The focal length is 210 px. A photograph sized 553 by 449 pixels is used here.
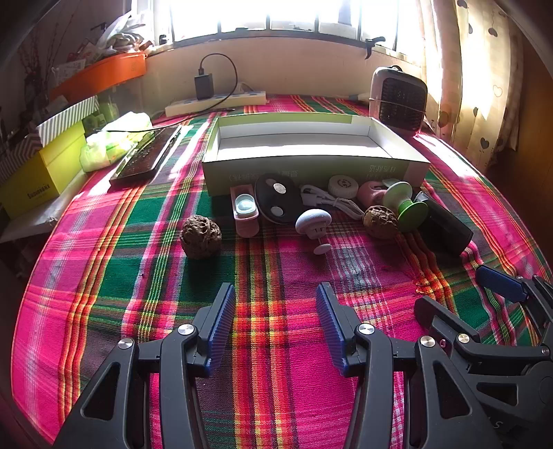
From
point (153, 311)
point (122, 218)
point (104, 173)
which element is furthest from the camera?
point (104, 173)

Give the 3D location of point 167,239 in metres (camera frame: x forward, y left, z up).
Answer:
(0.158, 0.089, -0.004)

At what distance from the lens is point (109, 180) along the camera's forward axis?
0.212m

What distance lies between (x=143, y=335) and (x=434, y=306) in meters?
0.178

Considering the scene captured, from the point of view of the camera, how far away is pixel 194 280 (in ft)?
0.440

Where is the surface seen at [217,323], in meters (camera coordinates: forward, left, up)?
(0.082, 0.025, -0.038)

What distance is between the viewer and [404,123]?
319 mm

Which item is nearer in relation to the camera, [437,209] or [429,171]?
[437,209]

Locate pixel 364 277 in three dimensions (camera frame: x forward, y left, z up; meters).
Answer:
(0.135, -0.060, -0.029)

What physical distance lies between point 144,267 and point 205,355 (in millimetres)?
105

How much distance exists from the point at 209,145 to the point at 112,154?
202 millimetres

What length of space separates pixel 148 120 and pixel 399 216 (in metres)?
0.434

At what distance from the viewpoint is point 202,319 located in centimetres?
8.3

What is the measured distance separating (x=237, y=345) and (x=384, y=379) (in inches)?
3.17

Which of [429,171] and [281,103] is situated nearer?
[429,171]

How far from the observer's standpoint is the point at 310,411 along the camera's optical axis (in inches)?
3.14

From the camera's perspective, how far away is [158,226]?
16.8cm

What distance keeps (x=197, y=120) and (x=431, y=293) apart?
0.468 meters

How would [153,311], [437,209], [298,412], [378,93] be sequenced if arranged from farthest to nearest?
[378,93]
[437,209]
[153,311]
[298,412]

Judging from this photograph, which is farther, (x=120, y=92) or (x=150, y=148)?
(x=120, y=92)

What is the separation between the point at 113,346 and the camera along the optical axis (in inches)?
3.73

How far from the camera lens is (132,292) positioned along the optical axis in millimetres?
125

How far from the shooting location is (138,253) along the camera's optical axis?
0.148m
